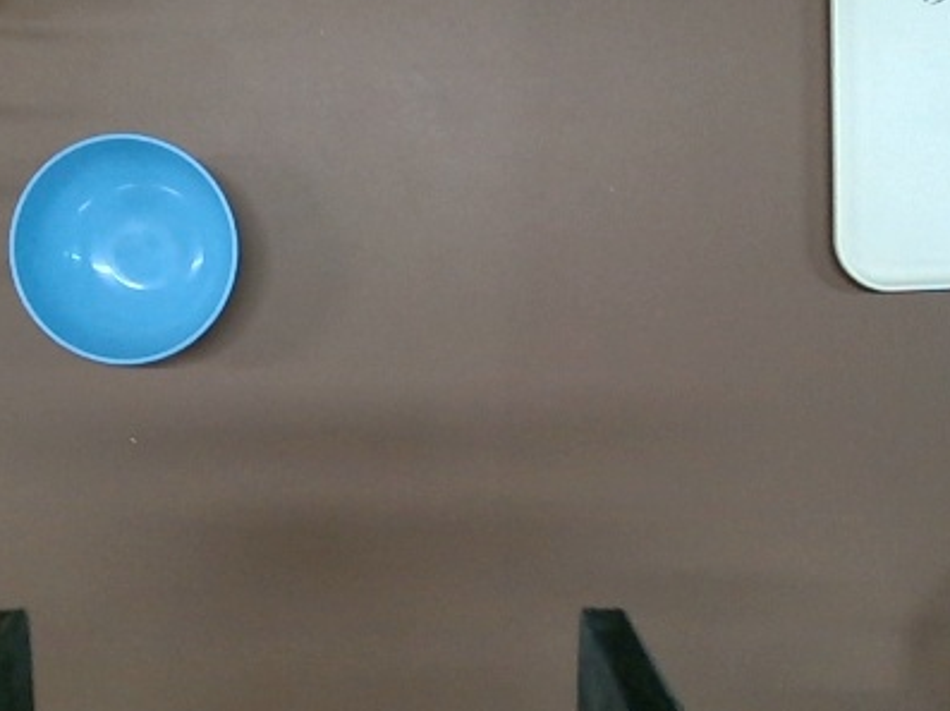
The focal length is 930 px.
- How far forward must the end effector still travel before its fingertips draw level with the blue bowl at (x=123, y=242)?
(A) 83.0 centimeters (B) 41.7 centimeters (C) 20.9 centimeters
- (B) 41.7 centimeters
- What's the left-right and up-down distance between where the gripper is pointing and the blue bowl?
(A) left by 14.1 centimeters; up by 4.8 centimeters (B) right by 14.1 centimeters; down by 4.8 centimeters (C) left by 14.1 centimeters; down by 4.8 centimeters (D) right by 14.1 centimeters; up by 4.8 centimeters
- (A) left by 14.1 centimeters; up by 4.8 centimeters
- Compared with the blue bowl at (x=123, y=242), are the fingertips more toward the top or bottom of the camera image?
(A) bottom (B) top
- (A) bottom
